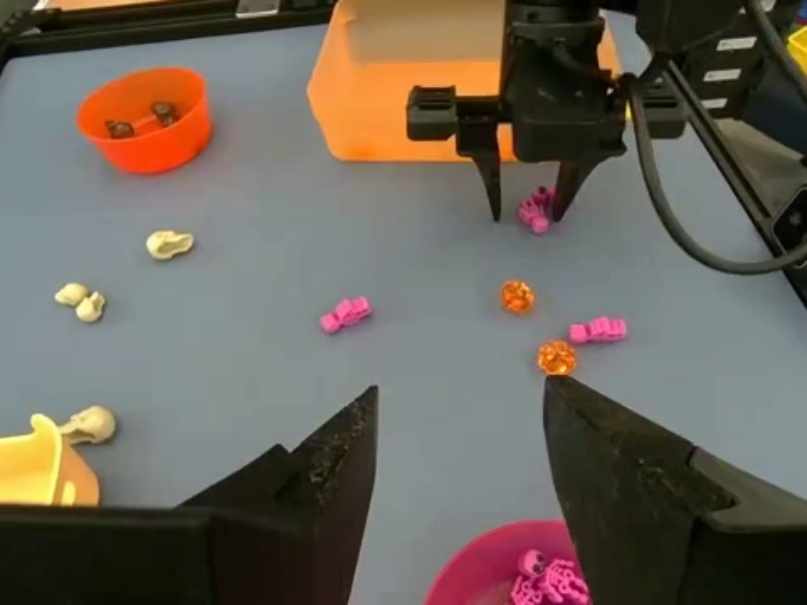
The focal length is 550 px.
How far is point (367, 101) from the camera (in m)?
0.44
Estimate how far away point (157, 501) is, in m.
0.31
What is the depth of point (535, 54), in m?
0.32
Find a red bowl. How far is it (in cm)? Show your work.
Position in the image: (145, 116)
Opposite edges: (85, 134), (208, 110)
Apparent size = √((208 - 85)² + (134 - 110)²) = 125 px
Real size ≈ 11.3 cm
Distance = focal length · real size / apparent size = 550 · 11.3 / 125 = 49.7 cm
